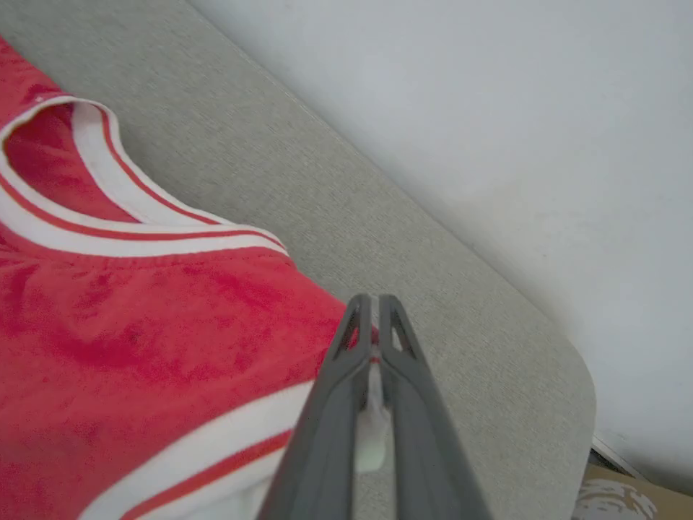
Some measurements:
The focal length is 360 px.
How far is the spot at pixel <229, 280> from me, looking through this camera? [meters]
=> 0.193
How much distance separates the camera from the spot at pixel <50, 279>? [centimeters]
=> 17.9
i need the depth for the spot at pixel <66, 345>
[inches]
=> 6.8
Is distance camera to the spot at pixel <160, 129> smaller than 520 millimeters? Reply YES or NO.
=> YES
